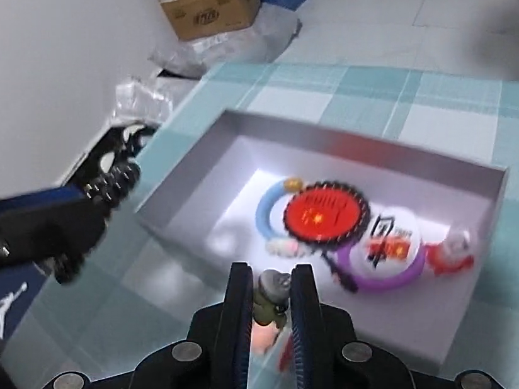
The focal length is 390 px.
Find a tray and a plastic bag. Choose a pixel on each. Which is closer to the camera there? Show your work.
Tray: pixel (201, 210), depth ~ 25.6 cm
Plastic bag: pixel (261, 43), depth ~ 111.1 cm
Compare the depths: 25.6 < 111.1
Closer: tray
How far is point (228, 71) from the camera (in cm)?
40.3
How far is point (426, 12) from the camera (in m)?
1.122
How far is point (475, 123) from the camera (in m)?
0.255
